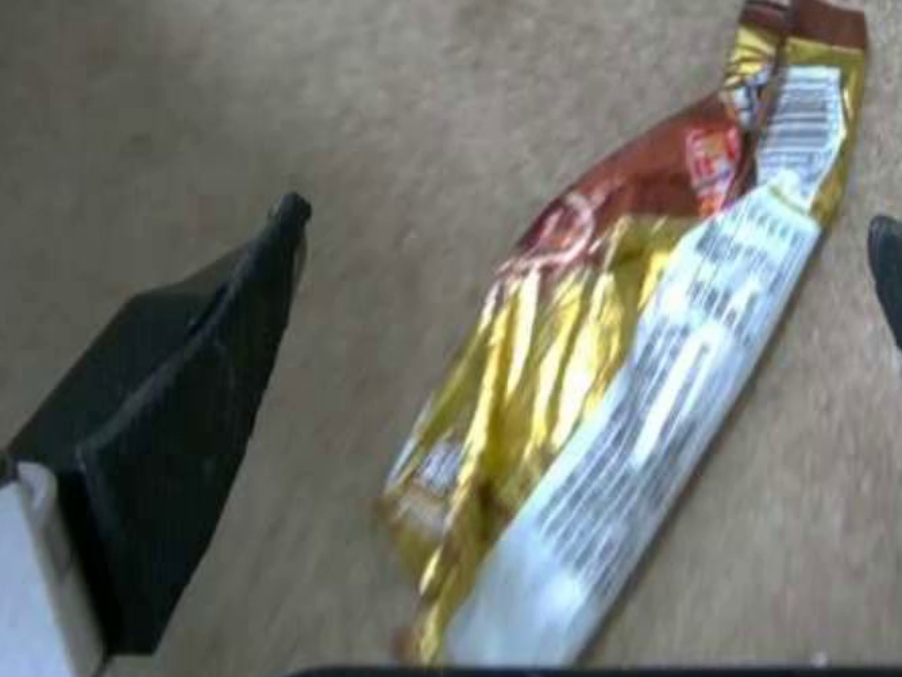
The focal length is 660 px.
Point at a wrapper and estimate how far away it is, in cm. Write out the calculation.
Position in the image: (632, 311)
Edge pixels: (508, 257), (736, 394)
Size in pixels = sqrt((736 - 508)^2 + (394 - 257)^2) = 266 px
True size: about 7.0 cm
Distance = focal length * true size / size in pixels = 660 * 7.0 / 266 = 17.4 cm
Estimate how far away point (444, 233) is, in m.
0.226
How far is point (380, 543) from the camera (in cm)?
20.2
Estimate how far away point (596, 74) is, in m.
0.232
